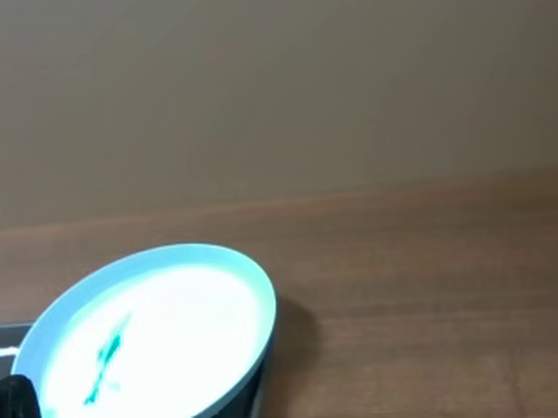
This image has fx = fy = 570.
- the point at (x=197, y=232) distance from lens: 601 millimeters
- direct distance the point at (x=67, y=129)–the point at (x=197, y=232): 188 millimeters
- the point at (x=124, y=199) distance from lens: 665 millimeters
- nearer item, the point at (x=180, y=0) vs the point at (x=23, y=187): The point at (x=180, y=0)
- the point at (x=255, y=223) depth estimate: 594 millimeters
